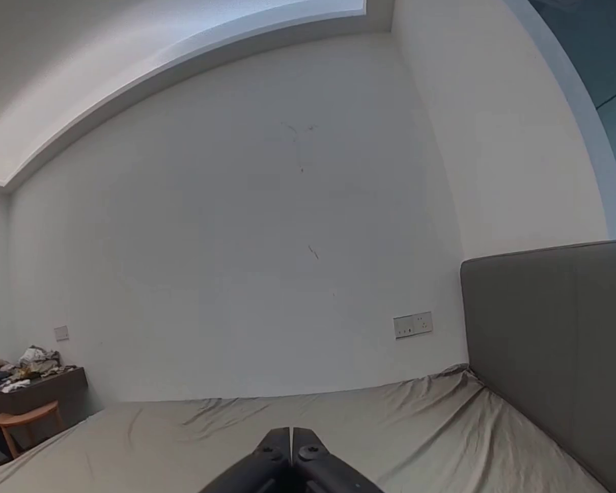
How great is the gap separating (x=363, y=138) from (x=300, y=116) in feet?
1.077

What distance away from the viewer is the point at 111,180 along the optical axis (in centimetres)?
150.3

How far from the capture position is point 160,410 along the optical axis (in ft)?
3.835

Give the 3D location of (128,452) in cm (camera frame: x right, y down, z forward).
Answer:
(-68.8, 74.2, 75.2)

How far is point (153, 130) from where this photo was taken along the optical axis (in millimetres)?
1501

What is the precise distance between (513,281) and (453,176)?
62.8 cm

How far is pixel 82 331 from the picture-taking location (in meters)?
1.425

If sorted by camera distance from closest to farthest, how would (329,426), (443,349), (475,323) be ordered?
(329,426)
(475,323)
(443,349)

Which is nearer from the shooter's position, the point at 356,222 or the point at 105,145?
the point at 356,222

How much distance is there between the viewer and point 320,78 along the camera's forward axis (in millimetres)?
1410

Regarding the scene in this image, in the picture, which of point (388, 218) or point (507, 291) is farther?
point (388, 218)

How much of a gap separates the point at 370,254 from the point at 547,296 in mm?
786

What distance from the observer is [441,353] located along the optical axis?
1.170m

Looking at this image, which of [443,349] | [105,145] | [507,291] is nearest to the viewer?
[507,291]

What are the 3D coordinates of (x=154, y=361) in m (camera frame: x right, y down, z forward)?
(-0.841, 0.594, 1.336)

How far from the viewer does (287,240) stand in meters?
1.318

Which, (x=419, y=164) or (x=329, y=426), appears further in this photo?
(x=419, y=164)

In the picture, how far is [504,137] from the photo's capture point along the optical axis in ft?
2.422

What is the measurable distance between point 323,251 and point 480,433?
946 millimetres

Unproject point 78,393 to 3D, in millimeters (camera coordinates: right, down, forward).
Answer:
(-1529, 887, 1326)

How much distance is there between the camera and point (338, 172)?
52.34 inches

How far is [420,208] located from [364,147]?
0.385 m

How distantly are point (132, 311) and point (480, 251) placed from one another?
1.739 metres
